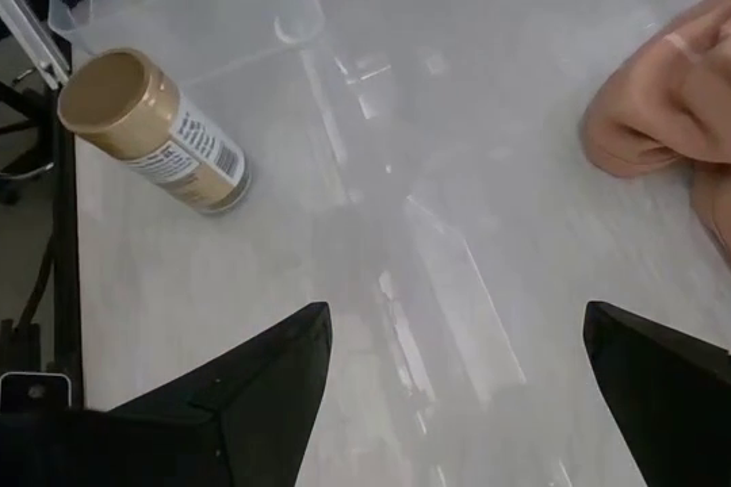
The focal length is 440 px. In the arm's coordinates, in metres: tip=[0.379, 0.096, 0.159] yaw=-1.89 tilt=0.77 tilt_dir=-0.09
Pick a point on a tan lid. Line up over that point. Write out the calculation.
Tan lid: at (119, 95)
Going straight down, the gripper lands at: (500, 378)
Offset right in the image ≈ -0.191 m
Offset up in the image ≈ 0.140 m
Image right, in the arm's axes = (cos(yaw), sin(yaw)) = (cos(-1.89), sin(-1.89)) = (-0.314, -0.949)
Image up, in the arm's axes = (-sin(yaw), cos(yaw)) = (0.949, -0.314)
Move = offset right × image right + offset up × image up = -0.191 × (-0.314, -0.949) + 0.140 × (0.949, -0.314) = (0.193, 0.137) m
Goal = tip + move = (0.379, 0.096) + (0.193, 0.137) = (0.572, 0.233) m
Length of the move = √(0.193² + 0.137²) = 0.237 m
Lined up before moving (within 0.02 m)? 0.237 ≥ 0.02, so no
